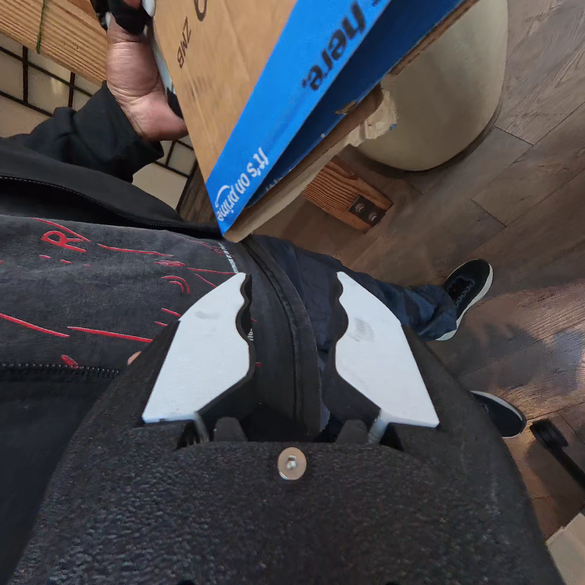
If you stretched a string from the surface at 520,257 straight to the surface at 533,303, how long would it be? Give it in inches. 5.7 inches
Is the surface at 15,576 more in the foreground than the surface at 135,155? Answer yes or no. yes
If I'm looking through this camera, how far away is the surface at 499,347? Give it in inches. 30.4 inches
